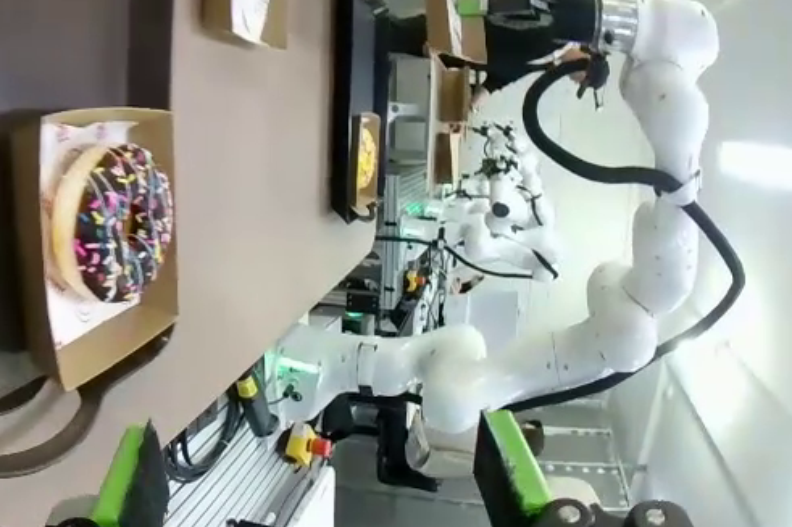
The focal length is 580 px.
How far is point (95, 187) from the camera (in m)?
0.301
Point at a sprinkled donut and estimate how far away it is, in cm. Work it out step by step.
Location: (113, 200)
Edges: (112, 147), (112, 302)
Size in the image = 302 - 147 = 155 px
Real size ≈ 8.9 cm
Depth = focal length × real size / size in the image = 580 × 8.9 / 155 = 33.3 cm
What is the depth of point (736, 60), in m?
2.741
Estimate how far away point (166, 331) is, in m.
0.399
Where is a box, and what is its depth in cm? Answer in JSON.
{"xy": [78, 361], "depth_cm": 31.1}
